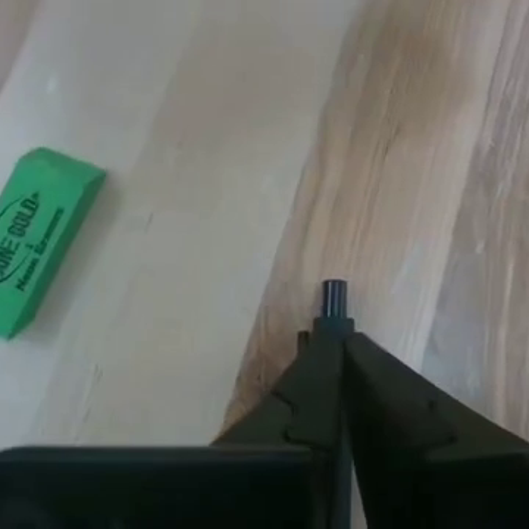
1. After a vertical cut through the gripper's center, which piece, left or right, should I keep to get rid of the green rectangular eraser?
Right
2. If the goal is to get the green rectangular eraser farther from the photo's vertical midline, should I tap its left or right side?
Right
